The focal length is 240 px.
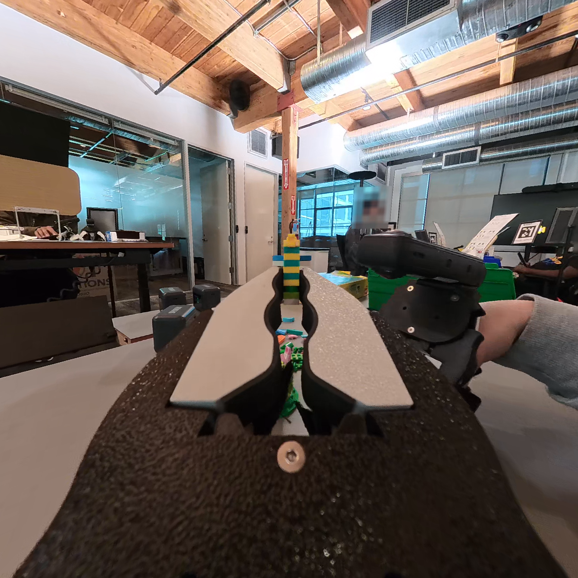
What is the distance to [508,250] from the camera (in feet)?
11.537

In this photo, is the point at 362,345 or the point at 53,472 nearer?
the point at 362,345

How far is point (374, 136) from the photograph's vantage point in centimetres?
452.2

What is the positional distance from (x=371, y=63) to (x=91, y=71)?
3.185 meters

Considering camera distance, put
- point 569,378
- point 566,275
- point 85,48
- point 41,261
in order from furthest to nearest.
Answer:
point 85,48 → point 566,275 → point 41,261 → point 569,378

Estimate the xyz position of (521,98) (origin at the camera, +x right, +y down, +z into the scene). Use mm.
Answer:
(3200, -2620, 3337)

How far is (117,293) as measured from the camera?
346.4 cm

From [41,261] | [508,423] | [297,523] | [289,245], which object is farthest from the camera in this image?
[41,261]

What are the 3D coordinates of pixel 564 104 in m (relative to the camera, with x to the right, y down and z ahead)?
(4.013, -2.691, 3.539)

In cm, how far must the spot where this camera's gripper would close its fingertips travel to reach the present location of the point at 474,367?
15.3

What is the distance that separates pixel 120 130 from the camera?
3.229 metres

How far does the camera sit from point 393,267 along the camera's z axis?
0.163 metres

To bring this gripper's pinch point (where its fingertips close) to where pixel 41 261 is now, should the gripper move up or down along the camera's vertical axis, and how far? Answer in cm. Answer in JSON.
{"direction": "up", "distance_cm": 12.7}

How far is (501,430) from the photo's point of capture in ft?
0.759

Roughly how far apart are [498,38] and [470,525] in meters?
3.754

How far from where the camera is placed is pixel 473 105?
3602 millimetres

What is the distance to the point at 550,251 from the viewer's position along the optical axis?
296.7 centimetres

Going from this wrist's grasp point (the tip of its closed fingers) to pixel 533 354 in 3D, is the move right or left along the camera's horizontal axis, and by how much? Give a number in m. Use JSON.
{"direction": "right", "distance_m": 0.210}

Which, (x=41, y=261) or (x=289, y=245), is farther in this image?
(x=41, y=261)

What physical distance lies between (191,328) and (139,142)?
14.511ft

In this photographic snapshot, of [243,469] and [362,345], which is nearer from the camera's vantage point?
[243,469]

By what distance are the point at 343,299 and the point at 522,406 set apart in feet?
1.015

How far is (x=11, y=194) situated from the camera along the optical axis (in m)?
1.106

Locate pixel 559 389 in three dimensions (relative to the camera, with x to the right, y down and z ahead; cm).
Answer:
(23.1, 8.6, 20.7)

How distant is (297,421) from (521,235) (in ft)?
13.338

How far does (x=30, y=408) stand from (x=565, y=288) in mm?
3588

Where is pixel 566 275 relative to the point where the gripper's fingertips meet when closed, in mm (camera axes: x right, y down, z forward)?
(2562, -117, 2096)
